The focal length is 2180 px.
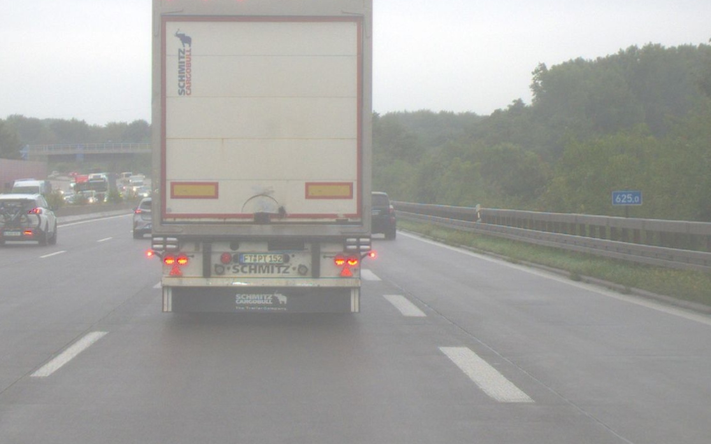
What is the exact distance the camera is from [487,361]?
2013 centimetres

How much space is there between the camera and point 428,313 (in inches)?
1109

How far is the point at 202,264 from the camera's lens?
2469 centimetres

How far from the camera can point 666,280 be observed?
35211 millimetres

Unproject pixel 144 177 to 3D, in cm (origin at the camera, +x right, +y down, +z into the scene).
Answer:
(-238, -50, 2459)

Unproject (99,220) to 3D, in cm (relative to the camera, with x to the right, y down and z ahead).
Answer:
(-289, -2, 2457)

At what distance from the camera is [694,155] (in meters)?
62.1

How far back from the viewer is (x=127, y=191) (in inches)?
967

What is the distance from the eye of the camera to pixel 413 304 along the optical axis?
1206 inches

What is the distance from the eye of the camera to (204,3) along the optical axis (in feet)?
80.7

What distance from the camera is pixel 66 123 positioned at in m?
24.3
